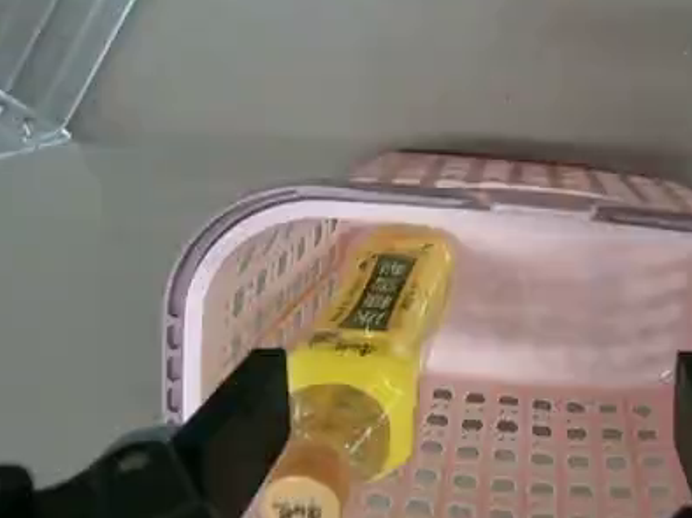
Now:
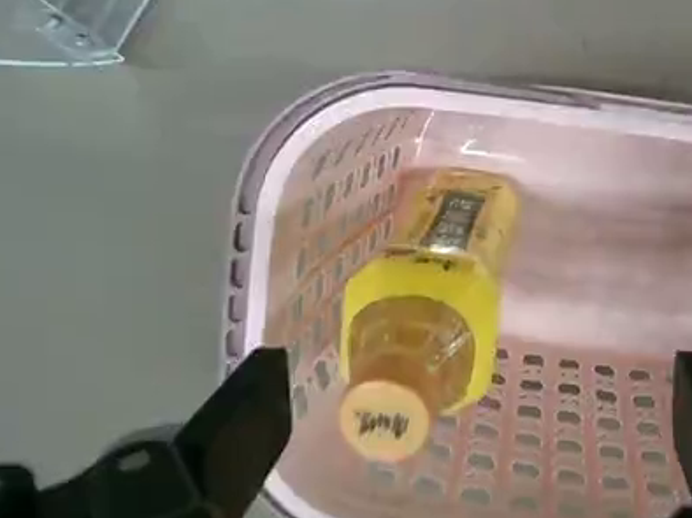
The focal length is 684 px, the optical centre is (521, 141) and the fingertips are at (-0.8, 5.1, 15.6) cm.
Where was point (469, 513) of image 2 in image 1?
out of view
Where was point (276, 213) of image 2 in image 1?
[204, 313]
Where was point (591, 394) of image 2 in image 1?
[527, 430]
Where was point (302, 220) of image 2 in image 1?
[233, 310]
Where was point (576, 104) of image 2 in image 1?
[474, 207]
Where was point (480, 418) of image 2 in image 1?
[421, 463]
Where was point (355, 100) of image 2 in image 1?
[266, 214]
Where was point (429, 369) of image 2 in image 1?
[345, 454]
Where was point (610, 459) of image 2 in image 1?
[541, 495]
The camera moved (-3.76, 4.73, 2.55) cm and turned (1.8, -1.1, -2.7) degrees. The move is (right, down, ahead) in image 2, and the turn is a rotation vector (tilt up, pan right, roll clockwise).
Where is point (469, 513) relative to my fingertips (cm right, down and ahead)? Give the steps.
Same point in image 1: out of view, so can't triangulate
Estimated depth ≈ 26.6 cm
Right of the camera = (x - centre x) × depth / focal length = (469 - 521) × 26.6 / 684 = -2.0 cm
Down from the camera = (y - centre y) × depth / focal length = (513 - 141) × 26.6 / 684 = 14.5 cm
Offset = (right, down, depth) - fingertips = (-2.0, 14.5, 26.6) - (-0.8, 5.1, 15.6) = (-1.2, 9.4, 11.0) cm
Between the fingers? no
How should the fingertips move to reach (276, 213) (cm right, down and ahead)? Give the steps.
Same point in image 1: (204, 313)
Lens distortion: small
Without the rotation = (204, 313) rotated by (-1.8, 1.1, 2.7) degrees = (209, 320)
Shift in y = 320 - 213 = 107 px
Pixels from centre = 320 - 141 = 179 px
Depth = (focal length × move down - pixels from centre × move ahead) / shift = (684 × 4.73 - 179 × 2.55) / 107 = (3235.32 - 456.45) / 107 = 2778.87 / 107 = 26.0 cm
Right of the camera = (x - centre x) × depth / focal length = (276 - 521) × 26.0 / 684 = -9.3 cm
Down from the camera = (y - centre y) × depth / focal length = (213 - 141) × 26.0 / 684 = 2.7 cm
Offset = (right, down, depth) - fingertips = (-9.3, 2.7, 26.0) - (-0.8, 5.1, 15.6) = (-8.5, -2.4, 10.4) cm
Between the fingers? no
